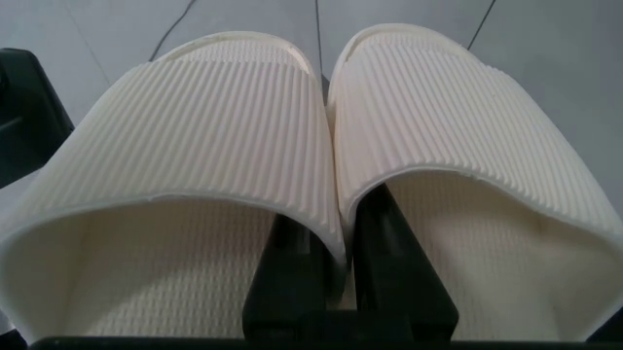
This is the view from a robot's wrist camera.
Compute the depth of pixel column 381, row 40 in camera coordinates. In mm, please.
About 161 millimeters.

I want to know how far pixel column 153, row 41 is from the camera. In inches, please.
About 38 inches.

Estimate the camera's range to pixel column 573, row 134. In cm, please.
About 28 centimeters.

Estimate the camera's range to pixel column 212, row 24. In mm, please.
About 947 millimeters.

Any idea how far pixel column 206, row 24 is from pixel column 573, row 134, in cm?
About 96 centimeters.

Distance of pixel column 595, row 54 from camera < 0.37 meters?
Yes.

